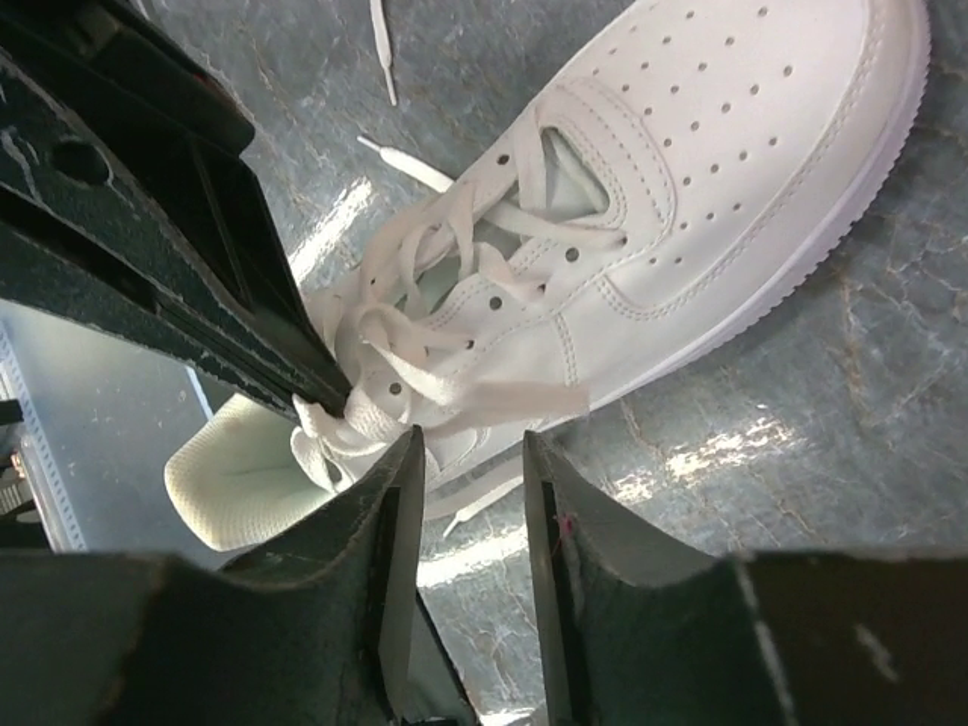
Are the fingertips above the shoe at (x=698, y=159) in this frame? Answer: No.
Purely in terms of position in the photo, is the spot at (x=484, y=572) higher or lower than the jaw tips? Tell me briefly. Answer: The spot at (x=484, y=572) is lower in the photo.
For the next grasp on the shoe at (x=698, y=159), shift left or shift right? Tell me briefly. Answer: right
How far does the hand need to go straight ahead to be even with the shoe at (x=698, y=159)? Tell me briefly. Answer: 2.2 in ahead.
